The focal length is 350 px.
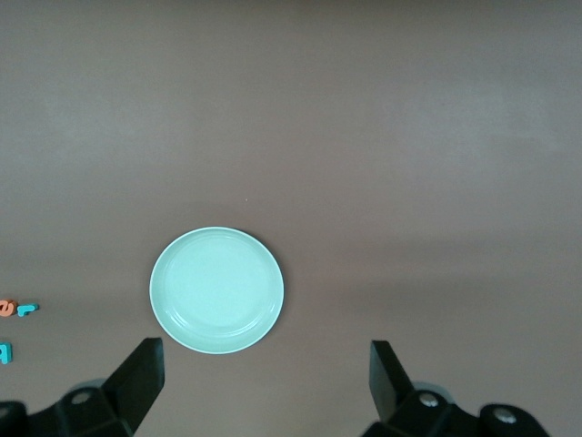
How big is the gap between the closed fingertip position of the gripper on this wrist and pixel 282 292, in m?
0.372

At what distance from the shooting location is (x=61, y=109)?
1.645 ft

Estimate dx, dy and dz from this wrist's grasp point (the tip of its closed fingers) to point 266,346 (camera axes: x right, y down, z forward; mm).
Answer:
(-32, 145, 406)

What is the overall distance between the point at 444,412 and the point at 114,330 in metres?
0.572

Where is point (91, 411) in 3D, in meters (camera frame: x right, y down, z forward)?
(-0.058, 0.055, 0.100)

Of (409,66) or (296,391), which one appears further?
(296,391)

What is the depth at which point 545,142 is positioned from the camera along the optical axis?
548 mm

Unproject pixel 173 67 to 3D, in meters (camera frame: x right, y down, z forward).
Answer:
(-0.172, -0.218, 0.502)

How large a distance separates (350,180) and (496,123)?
244 millimetres

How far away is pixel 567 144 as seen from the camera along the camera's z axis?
550 millimetres

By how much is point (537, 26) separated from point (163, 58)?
557 millimetres

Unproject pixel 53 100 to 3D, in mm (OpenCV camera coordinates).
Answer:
(-344, -171, 499)

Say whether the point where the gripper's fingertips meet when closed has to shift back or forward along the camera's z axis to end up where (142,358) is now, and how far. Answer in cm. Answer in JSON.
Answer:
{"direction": "back", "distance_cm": 3.4}

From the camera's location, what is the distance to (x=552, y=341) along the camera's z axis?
1.955 feet

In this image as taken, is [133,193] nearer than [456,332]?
Yes

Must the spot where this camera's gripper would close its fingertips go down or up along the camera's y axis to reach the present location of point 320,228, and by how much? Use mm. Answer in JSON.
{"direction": "up", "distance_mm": 47}

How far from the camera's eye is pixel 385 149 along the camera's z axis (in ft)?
1.757

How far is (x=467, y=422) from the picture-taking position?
101mm

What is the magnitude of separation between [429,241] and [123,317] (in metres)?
0.499

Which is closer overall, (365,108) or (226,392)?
(365,108)

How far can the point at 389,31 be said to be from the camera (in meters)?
0.512

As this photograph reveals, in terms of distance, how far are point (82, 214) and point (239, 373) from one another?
0.350 metres

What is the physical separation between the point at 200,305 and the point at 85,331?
0.186m

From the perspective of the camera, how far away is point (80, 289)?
53.9 centimetres

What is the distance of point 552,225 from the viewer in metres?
0.567
